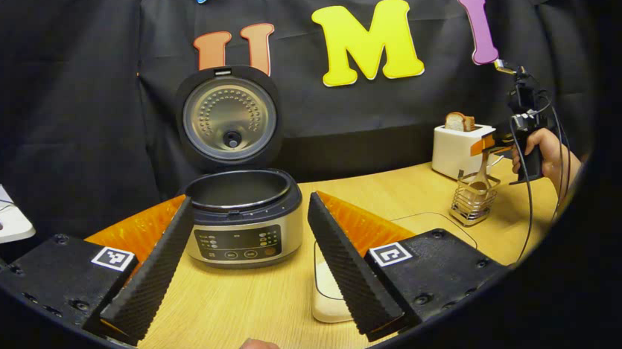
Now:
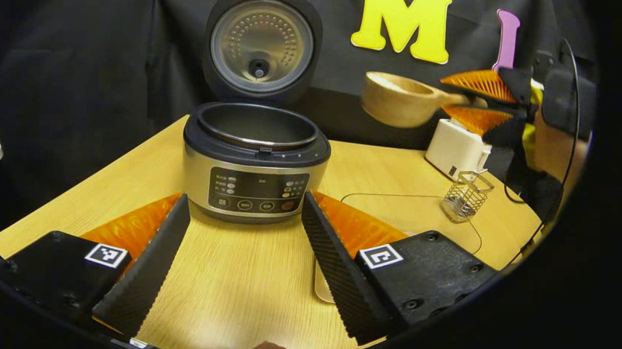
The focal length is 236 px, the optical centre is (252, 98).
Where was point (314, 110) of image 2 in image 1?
[306, 156]
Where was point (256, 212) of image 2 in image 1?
[243, 259]
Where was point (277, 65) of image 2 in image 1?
[248, 131]
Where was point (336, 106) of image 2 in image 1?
[328, 147]
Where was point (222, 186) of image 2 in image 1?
[206, 243]
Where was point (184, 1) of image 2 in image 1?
[165, 79]
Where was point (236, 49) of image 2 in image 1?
[208, 127]
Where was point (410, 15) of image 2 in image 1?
[372, 38]
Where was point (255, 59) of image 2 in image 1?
[227, 132]
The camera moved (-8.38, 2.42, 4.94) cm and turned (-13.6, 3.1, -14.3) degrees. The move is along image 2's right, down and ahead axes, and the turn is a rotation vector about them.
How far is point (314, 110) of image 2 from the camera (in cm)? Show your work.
Same point in image 1: (306, 156)
Lens distortion: too large to triangulate
Estimated depth: about 70.6 cm
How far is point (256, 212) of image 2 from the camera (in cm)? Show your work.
Same point in image 1: (243, 259)
Lens distortion: too large to triangulate
Estimated depth: about 25.2 cm
